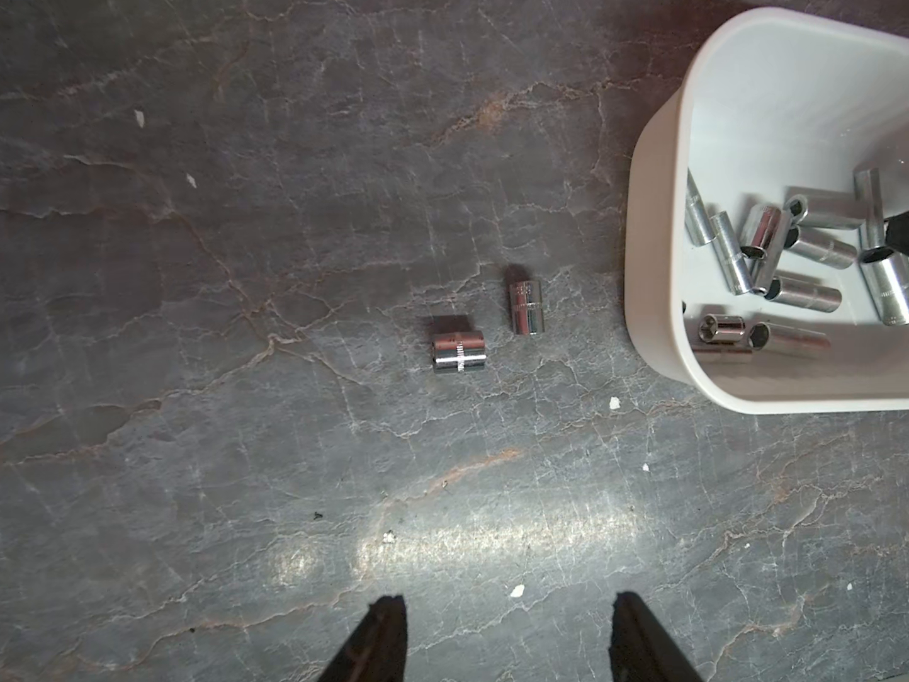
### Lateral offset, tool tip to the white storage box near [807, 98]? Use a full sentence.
In the left-right direction, the white storage box near [807, 98] is displaced from the claw by 6.6 in right.

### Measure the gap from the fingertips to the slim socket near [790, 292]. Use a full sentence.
The Euclidean distance from the gripper fingertips to the slim socket near [790, 292] is 10.2 in.

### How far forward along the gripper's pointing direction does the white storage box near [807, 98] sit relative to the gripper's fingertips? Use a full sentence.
For the fingertips to be even with the white storage box near [807, 98], the arm must advance 8.3 in.

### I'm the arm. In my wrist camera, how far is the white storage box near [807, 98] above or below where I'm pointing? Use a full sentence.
In the wrist camera image, the vertical offset of the white storage box near [807, 98] from the gripper's pointing line is 4.3 in up.

